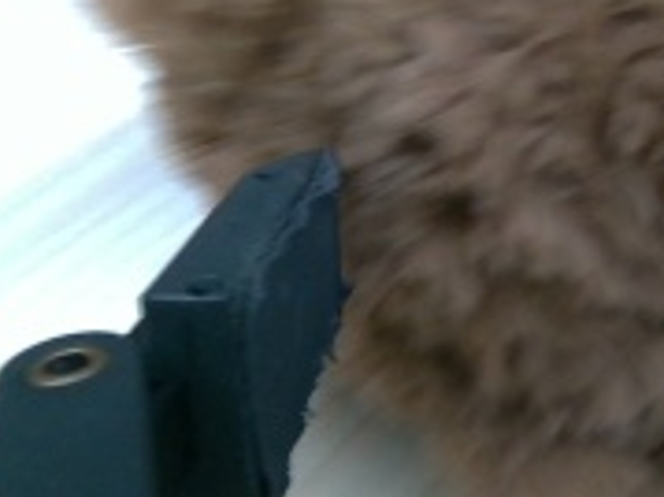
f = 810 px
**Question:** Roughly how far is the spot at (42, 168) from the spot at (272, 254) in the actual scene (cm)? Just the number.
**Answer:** 14.1

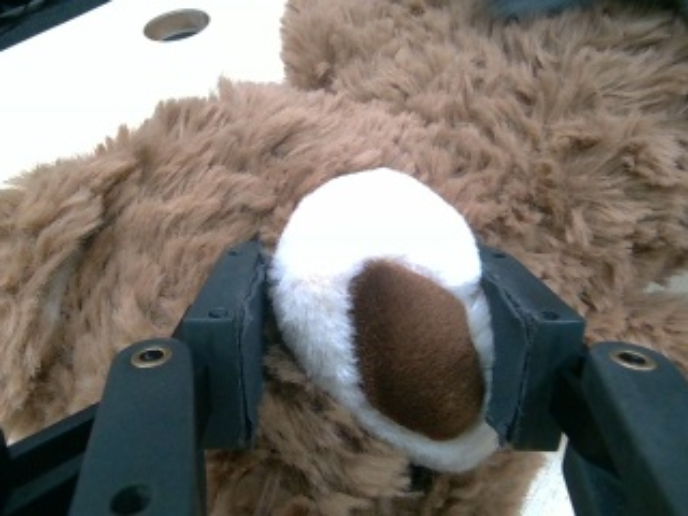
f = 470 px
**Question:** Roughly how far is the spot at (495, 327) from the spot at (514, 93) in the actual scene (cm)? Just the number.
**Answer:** 8.7

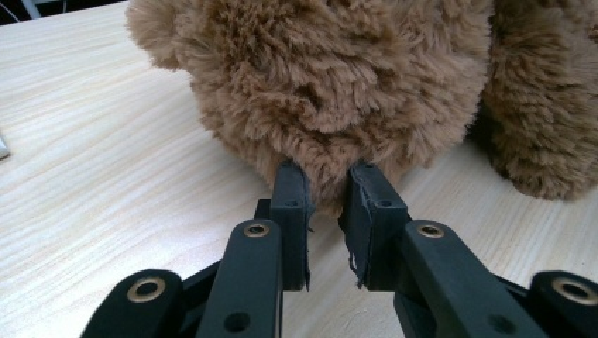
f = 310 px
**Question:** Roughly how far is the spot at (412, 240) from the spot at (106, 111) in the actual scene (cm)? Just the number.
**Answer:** 21.7

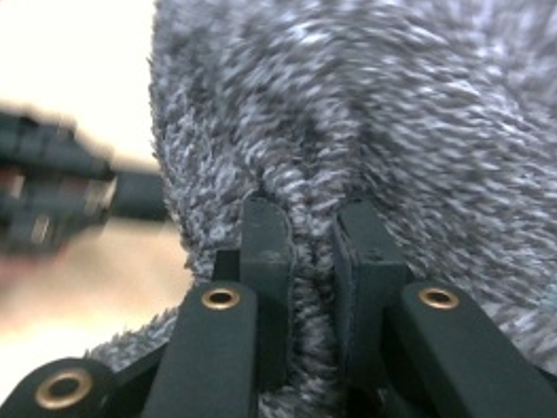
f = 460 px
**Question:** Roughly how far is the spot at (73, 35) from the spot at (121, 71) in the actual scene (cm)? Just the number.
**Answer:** 6.3

